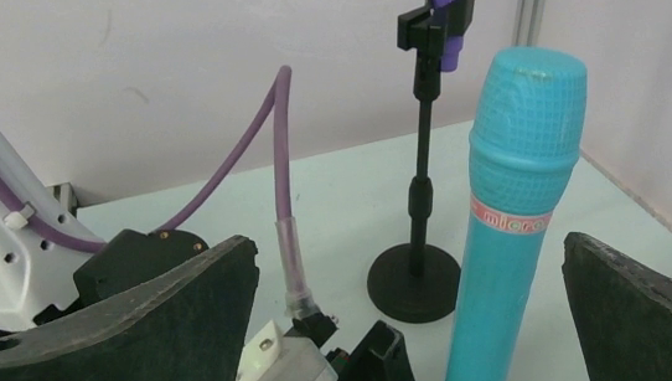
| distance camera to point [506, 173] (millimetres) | 201 |
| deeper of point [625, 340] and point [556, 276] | point [556, 276] |
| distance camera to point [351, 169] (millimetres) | 785 |
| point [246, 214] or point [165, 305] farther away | point [246, 214] |
